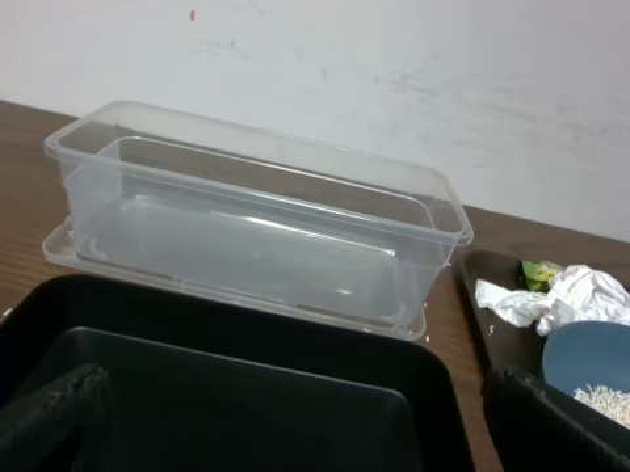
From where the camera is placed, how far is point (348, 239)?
1.049 feet

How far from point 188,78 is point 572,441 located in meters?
0.584

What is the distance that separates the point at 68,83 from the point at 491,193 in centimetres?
61.2

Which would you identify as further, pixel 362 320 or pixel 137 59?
pixel 137 59

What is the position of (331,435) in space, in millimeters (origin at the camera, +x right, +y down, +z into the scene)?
(10, 125, 264)

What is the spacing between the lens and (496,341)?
378 millimetres

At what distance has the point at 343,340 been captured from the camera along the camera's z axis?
289 mm

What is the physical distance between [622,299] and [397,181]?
23.4 centimetres

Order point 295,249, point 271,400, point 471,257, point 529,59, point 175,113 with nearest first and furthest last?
point 271,400
point 295,249
point 175,113
point 471,257
point 529,59

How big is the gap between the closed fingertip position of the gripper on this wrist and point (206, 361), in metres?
0.213

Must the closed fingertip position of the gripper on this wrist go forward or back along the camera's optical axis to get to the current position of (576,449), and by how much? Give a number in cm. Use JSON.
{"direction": "back", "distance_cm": 2.7}

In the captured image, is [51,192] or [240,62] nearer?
[51,192]

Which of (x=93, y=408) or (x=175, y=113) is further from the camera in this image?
(x=175, y=113)

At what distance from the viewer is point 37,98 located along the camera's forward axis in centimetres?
58.3

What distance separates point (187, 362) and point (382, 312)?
164 millimetres

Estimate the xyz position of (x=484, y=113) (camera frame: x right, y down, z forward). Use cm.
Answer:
(22.1, -16.0, 56.3)

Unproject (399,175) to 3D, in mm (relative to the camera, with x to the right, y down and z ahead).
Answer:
(78, -57, 399)

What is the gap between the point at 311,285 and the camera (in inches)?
13.83

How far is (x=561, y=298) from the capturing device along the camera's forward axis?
397 millimetres

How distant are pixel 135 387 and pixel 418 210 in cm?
27.8

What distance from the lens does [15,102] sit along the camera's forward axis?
587mm

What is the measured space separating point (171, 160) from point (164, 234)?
109mm

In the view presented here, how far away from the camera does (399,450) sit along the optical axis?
0.267m

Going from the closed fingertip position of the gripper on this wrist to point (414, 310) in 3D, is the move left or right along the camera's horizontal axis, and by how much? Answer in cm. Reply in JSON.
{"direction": "right", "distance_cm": 8.8}

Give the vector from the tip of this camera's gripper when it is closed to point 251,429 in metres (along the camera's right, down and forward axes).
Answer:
(-0.034, 0.083, 0.161)

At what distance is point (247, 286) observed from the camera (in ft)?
1.160

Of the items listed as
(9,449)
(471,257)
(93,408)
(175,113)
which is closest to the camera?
(9,449)
